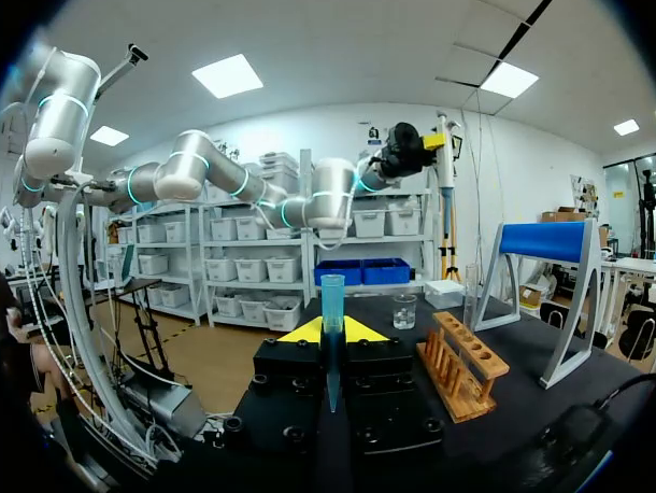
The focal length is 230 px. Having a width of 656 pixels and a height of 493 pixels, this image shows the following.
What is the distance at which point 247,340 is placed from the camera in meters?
1.967

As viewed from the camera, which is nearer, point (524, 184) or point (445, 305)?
point (445, 305)

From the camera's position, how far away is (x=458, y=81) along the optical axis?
5.584 feet

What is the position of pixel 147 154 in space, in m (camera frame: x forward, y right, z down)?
(2.826, -3.221, -1.571)

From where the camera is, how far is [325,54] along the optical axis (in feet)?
5.056

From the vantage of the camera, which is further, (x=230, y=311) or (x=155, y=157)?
(x=155, y=157)

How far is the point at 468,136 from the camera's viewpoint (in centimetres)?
229.4

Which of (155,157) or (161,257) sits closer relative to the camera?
(161,257)

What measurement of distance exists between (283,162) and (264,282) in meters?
1.174

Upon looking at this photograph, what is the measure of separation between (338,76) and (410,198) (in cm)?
151.4

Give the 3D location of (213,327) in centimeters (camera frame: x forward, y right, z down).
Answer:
(220.3, -128.5, 92.0)

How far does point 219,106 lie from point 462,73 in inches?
113.72

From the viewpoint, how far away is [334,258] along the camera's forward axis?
256.0 centimetres

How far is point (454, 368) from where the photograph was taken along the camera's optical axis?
267 mm

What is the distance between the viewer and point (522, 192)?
2252 millimetres

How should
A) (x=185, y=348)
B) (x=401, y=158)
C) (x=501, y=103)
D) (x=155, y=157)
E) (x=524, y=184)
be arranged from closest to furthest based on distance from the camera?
(x=401, y=158) < (x=185, y=348) < (x=501, y=103) < (x=524, y=184) < (x=155, y=157)

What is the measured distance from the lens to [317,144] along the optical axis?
2.518m

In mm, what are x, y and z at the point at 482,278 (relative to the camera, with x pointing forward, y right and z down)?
(2360, 1932, 423)

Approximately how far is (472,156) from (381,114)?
1.297 meters

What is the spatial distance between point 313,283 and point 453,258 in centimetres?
138.4

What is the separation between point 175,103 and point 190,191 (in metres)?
2.649

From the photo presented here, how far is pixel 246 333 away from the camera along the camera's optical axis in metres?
2.129

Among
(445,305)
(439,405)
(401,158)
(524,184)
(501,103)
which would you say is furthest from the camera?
(524,184)
